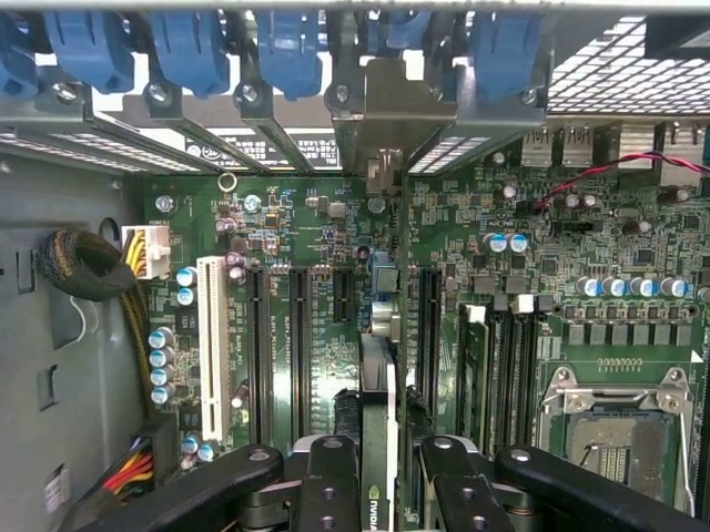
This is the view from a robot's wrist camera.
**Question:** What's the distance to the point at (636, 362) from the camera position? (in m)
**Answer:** 0.212m

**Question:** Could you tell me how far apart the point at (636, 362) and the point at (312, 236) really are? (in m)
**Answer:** 0.170m

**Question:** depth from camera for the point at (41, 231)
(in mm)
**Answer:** 150mm

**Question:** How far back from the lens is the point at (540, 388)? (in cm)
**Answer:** 21.4cm

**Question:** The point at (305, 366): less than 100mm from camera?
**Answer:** no

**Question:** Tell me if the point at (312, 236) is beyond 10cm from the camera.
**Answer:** yes

